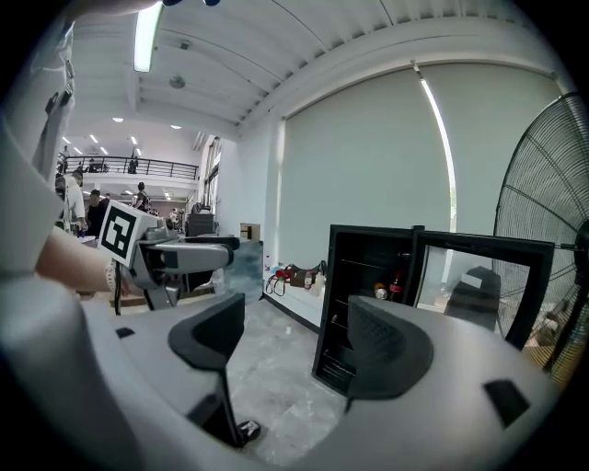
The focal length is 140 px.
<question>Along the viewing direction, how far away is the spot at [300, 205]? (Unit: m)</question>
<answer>1.58 m</answer>
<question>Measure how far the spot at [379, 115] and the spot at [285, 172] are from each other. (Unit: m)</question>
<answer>1.26 m</answer>
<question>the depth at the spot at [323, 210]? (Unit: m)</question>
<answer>1.37 m</answer>
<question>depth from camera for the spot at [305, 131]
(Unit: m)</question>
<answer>1.51 m</answer>
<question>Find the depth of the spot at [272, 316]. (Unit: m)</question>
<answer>1.43 m</answer>
